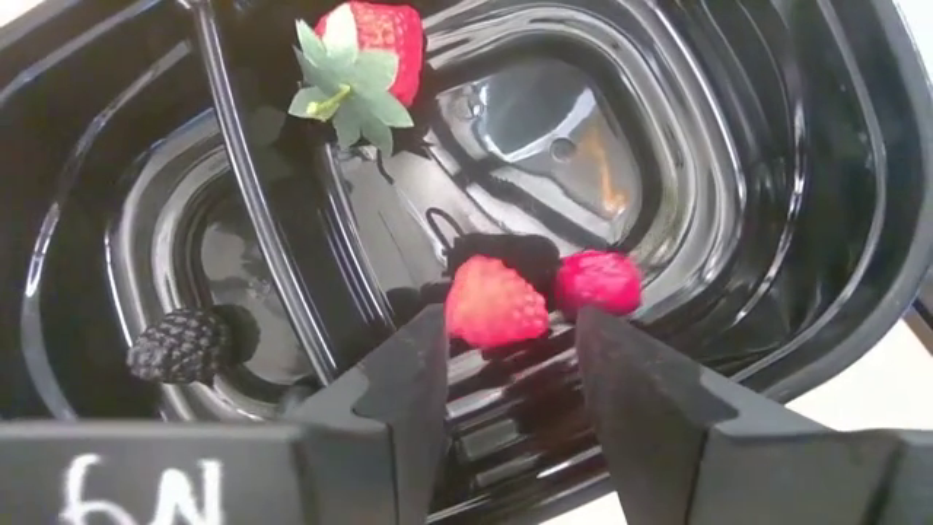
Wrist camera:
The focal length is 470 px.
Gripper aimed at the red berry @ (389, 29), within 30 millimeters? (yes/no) No
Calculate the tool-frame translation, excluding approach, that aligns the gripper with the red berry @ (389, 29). Move the gripper 3.1 centimeters to the left and 6.9 centimeters up.
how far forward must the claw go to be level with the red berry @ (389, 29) I'd say 4.3 centimeters.
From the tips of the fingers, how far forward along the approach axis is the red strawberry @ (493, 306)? Roughly 1.1 centimeters ahead of the tips.
